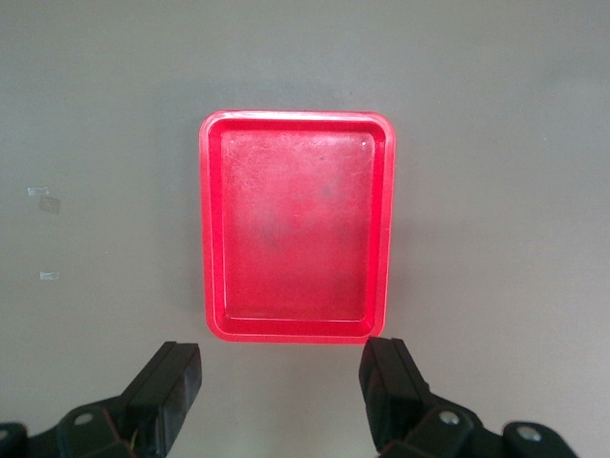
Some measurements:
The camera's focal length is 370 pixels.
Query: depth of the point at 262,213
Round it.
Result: 54 cm
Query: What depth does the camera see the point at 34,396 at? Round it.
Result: 61 cm
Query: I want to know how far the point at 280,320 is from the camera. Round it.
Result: 57 cm
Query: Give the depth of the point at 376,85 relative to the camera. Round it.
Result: 51 cm
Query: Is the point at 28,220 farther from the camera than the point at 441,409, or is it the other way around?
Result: the point at 28,220
